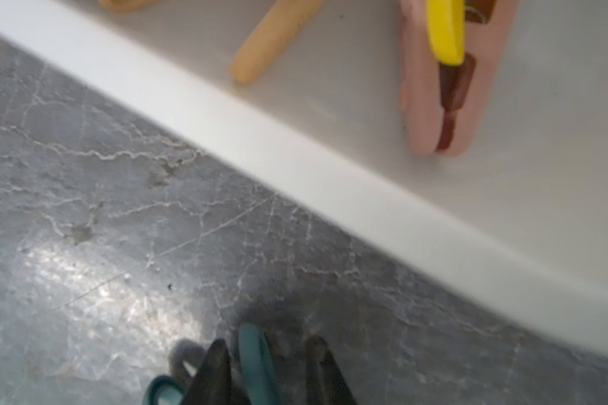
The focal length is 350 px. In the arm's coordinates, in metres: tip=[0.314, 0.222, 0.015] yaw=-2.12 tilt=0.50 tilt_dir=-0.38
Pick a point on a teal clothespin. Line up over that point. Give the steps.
Teal clothespin: at (257, 378)
Going straight down, the gripper lands at: (262, 363)
Gap right in the picture ≈ -0.001 m
Gap up in the picture ≈ -0.002 m
Picture right, in the arm's axes = (cos(yaw), sin(yaw)) = (cos(-2.12), sin(-2.12)) = (-0.522, -0.853)
Picture up, in the arm's axes = (-sin(yaw), cos(yaw)) = (0.853, -0.522)
Move = gap right × picture right + gap up × picture up = -0.001 × (-0.522, -0.853) + (-0.002) × (0.853, -0.522) = (-0.001, 0.002) m
New position = tip + move = (0.314, 0.222) + (-0.001, 0.002) = (0.313, 0.224) m
Distance to move = √((-0.001)² + 0.002²) = 0.002 m
Lined up to begin with (within 0.02 m)? 0.002 < 0.02, so yes
